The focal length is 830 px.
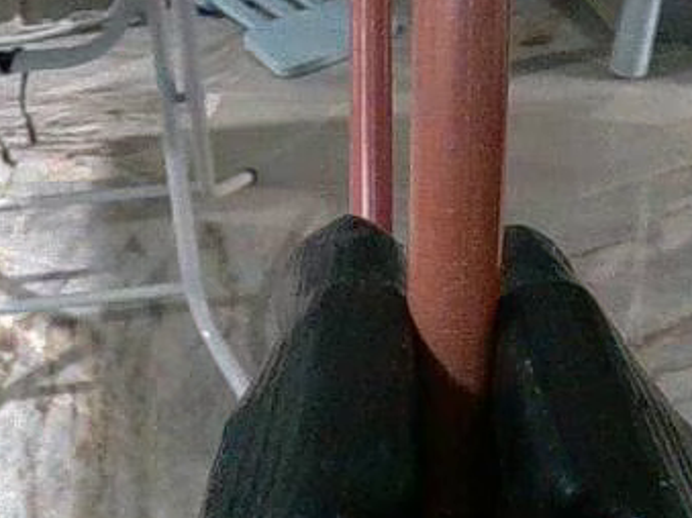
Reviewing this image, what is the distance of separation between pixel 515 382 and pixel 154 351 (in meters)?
1.106

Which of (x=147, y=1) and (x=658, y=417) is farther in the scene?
(x=147, y=1)

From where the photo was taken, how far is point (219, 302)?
1.212 meters

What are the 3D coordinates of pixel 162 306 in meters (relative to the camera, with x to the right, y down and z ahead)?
(-0.263, 0.069, 1.198)

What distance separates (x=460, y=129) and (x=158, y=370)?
1.086 m

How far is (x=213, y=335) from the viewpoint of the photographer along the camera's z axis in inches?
40.62

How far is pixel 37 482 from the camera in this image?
98.1 centimetres

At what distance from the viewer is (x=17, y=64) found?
0.932 meters

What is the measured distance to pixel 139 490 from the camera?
0.976 metres

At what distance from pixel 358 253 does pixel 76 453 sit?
100.9cm

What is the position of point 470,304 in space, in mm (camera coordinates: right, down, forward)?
(11, 4, 71)

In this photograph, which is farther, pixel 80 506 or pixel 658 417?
pixel 80 506

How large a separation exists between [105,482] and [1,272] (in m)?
0.426

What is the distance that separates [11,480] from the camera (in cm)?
98.3

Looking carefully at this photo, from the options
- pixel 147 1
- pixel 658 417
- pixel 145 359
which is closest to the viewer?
pixel 658 417

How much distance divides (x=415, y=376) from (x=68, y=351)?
44.68 inches

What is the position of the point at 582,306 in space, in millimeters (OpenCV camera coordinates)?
(21, 4, 73)

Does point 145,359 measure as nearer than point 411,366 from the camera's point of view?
No

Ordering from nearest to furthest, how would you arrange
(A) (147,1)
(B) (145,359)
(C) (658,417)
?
(C) (658,417) → (A) (147,1) → (B) (145,359)

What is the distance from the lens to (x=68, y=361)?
111.8cm

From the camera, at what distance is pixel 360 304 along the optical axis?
0.235ft

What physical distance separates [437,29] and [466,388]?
0.100 ft

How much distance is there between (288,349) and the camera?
2.70 inches
